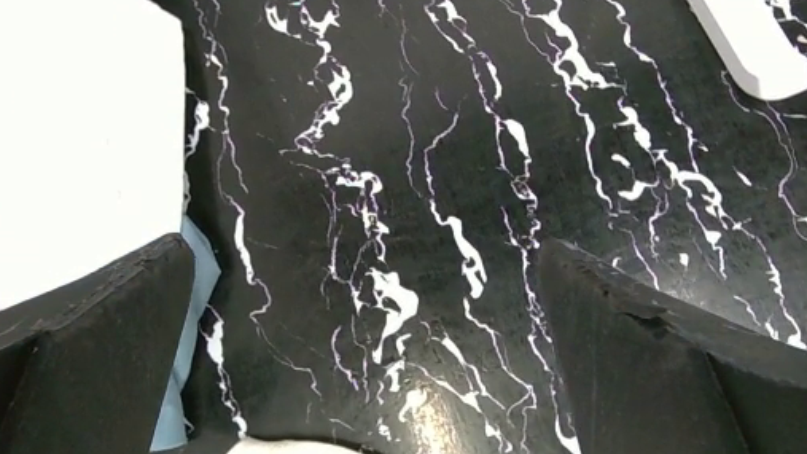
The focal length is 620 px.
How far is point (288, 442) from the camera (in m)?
0.383
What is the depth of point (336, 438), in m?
0.384
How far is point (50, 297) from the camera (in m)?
0.100
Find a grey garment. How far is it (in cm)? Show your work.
Pixel: (171, 430)
Opposite edges: (173, 446), (202, 234)
Size in the image = √((202 - 173)² + (446 - 234)²) = 214 px
Real size ≈ 13.6 cm
Distance from the camera = focal length · real size / size in the image = 620 · 13.6 / 214 = 39.4 cm
